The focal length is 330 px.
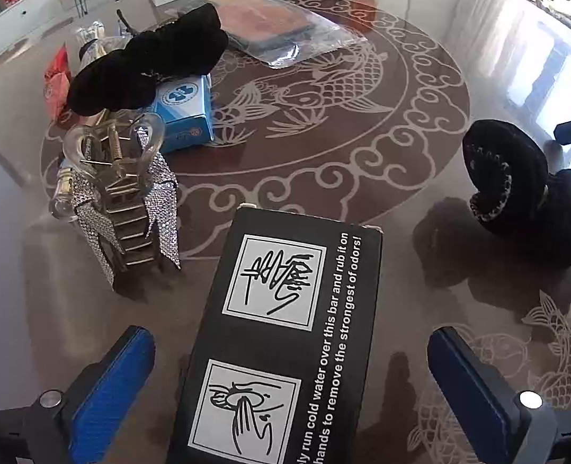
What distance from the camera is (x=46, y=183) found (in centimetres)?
18.6

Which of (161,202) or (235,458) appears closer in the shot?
(235,458)

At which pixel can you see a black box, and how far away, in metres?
[281, 345], 0.101 metres

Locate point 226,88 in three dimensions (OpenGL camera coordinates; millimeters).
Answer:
(-43, 105, -220)

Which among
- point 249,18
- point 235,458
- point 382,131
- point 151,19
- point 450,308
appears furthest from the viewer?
point 151,19

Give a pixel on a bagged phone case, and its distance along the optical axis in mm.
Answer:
[270, 22], 251 mm

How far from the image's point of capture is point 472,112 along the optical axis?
20.5 cm

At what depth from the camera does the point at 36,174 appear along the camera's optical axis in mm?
192

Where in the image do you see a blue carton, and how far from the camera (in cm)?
(186, 107), 17.4 cm

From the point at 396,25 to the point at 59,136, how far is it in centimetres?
33.5

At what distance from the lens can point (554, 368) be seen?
0.115m

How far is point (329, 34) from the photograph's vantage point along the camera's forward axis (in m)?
0.244

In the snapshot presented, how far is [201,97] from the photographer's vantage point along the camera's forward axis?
7.00 inches

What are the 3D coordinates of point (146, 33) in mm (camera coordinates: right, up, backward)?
(-84, 120, -158)

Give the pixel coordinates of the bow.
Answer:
(509, 192)

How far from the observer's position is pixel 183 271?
0.151 metres

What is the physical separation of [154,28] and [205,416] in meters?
0.370

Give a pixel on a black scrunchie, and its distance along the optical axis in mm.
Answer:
[149,64], 167 mm

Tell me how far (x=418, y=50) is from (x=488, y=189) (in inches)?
7.79

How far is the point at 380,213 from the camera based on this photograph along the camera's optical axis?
0.163 meters

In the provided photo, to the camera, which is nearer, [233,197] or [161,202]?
[161,202]

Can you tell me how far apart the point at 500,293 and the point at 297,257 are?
0.361 feet
